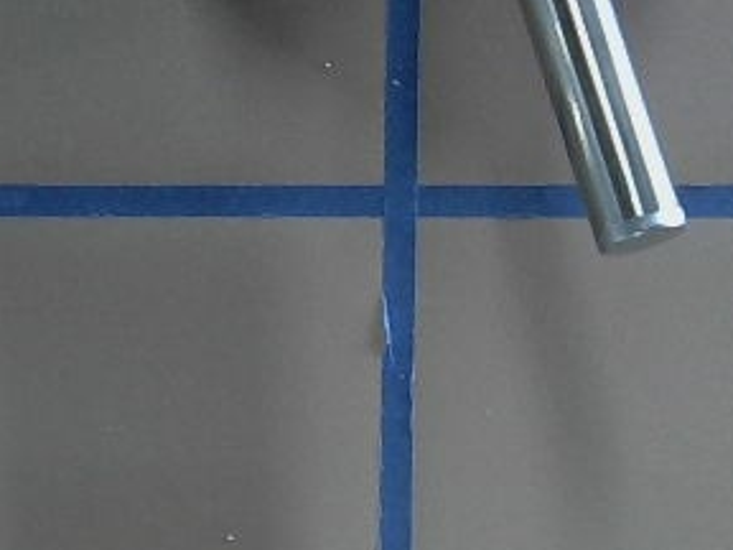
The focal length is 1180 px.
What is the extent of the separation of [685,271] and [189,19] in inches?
6.70

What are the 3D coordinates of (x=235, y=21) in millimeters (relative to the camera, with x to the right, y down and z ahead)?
(-40, -78, 369)

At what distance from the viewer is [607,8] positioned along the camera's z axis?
0.255 metres

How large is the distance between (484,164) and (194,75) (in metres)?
0.094

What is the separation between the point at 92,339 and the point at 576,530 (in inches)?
6.33

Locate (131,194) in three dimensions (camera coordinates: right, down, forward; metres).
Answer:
(-0.073, -0.025, 0.368)

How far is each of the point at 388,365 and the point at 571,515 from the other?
2.85 inches

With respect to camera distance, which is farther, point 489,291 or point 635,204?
point 489,291

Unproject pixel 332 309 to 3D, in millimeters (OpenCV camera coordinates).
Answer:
(-11, 11, 363)

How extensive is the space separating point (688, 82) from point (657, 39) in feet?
0.052

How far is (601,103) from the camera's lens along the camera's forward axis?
249 millimetres

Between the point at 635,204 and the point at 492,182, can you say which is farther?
the point at 492,182

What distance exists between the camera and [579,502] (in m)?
0.355

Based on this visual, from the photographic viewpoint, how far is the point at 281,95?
36.7cm

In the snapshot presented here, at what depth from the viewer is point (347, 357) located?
0.362 meters

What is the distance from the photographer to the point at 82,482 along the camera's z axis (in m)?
0.365

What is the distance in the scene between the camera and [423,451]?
0.359m

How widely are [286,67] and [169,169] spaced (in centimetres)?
4.8

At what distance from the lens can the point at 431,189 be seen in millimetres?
362

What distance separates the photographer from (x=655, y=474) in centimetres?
35.4
